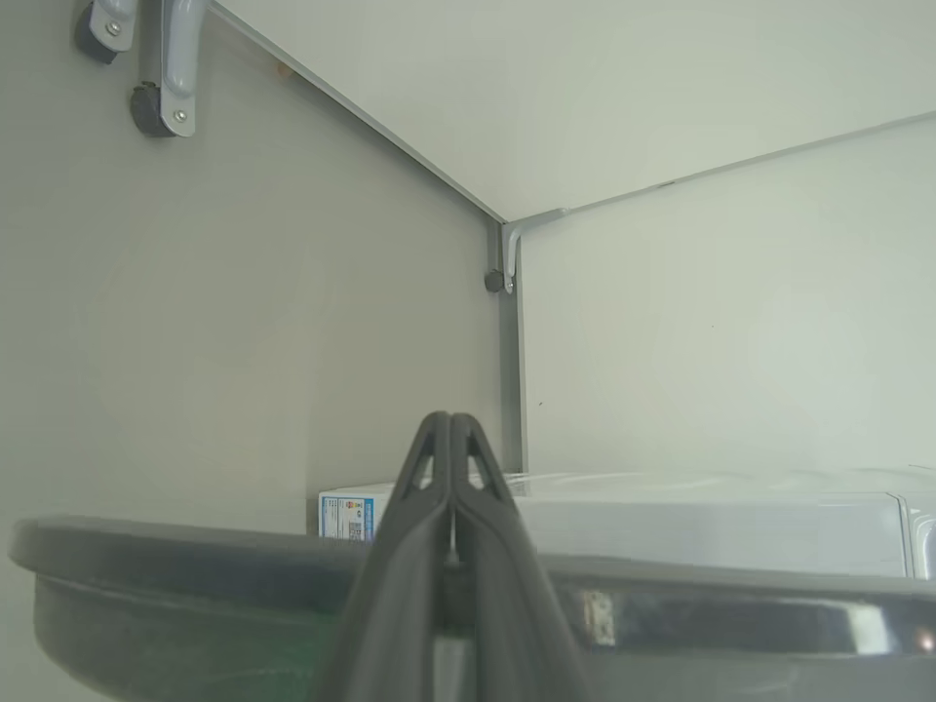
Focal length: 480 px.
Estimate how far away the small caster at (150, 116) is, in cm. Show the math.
True size ~ 5.7 cm
Edges: (140, 85), (157, 137)
Apparent size = sqrt((157 - 140)**2 + (137 - 85)**2) = 55 px
Depth = focal length * true size / apparent size = 480 * 5.7 / 55 = 49.7 cm
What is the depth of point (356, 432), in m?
0.753
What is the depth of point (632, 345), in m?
0.986
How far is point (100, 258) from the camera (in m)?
0.480
